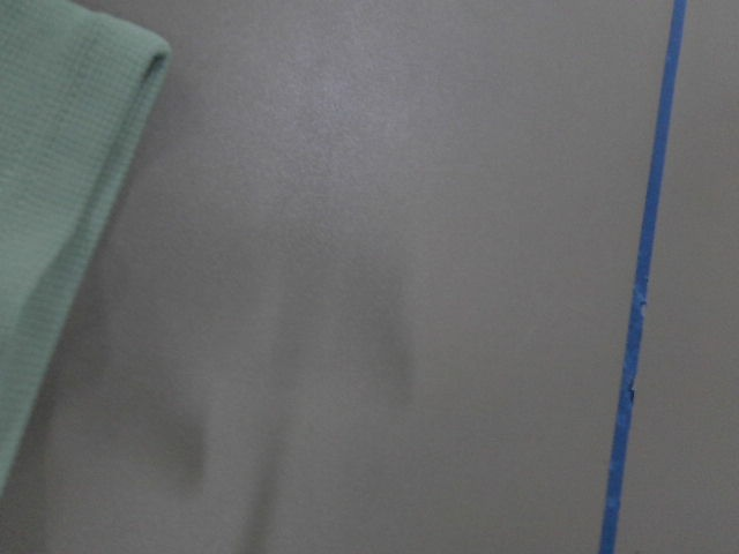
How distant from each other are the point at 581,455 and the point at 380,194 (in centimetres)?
15.5

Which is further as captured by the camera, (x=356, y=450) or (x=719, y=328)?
(x=719, y=328)

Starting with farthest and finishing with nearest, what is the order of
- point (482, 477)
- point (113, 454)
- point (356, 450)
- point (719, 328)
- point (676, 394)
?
1. point (719, 328)
2. point (676, 394)
3. point (482, 477)
4. point (356, 450)
5. point (113, 454)

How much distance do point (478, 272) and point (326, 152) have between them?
0.276 ft

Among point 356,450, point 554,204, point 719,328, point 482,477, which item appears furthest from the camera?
point 719,328

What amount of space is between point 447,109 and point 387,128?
0.033m

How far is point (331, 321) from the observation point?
20.3cm

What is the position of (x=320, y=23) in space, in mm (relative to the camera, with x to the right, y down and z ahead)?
(-20, -100, 211)

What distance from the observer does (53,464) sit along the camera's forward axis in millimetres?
158

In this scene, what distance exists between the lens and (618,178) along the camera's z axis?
0.277m

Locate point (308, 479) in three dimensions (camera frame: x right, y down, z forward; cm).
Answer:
(-2.2, 7.4, 19.3)

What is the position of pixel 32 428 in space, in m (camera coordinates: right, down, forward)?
(-0.100, 0.046, 0.158)

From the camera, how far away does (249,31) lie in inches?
7.81

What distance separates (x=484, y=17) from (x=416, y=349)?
0.156 m

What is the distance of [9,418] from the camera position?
154 mm

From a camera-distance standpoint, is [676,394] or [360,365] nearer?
[360,365]

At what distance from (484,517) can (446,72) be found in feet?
0.633

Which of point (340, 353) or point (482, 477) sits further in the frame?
point (482, 477)

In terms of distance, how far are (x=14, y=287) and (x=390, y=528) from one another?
15.5 cm

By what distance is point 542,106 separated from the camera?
0.847 feet

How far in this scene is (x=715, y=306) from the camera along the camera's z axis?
30.3cm

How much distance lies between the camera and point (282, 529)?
185 millimetres

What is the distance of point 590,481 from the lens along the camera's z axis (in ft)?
0.827
